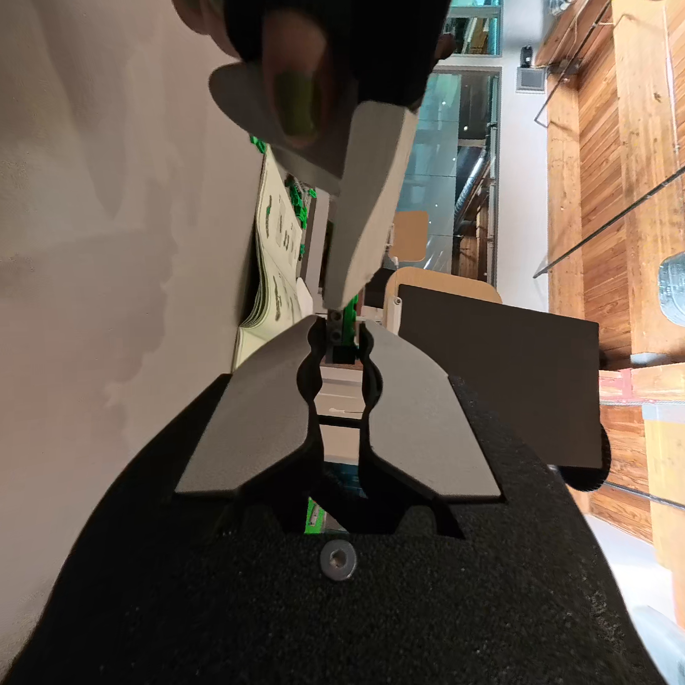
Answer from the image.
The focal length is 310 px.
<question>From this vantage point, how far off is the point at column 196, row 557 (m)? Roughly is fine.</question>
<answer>Roughly 0.05 meters from the viewpoint.</answer>
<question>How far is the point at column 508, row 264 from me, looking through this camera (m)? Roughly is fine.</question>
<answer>The camera is 4.14 meters from the point at column 508, row 264.</answer>
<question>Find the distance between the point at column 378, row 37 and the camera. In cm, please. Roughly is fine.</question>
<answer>The point at column 378, row 37 sits about 7 centimeters away.</answer>
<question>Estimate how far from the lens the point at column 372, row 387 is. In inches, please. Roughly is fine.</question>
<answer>That's 4 inches.</answer>
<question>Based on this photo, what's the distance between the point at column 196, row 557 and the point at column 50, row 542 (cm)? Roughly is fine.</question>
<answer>That's roughly 13 centimeters.</answer>
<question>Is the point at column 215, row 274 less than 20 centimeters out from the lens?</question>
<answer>No.</answer>
